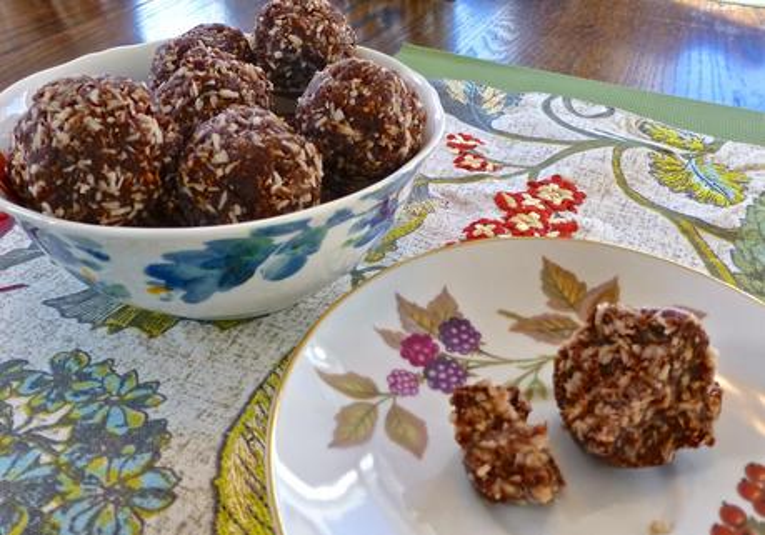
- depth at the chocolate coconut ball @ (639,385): 257 millimeters
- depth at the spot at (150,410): 281 millimeters
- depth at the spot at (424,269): 296 millimeters
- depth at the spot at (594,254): 303 millimeters
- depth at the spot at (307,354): 266 millimeters
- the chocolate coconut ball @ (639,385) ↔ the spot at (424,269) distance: 68 millimeters
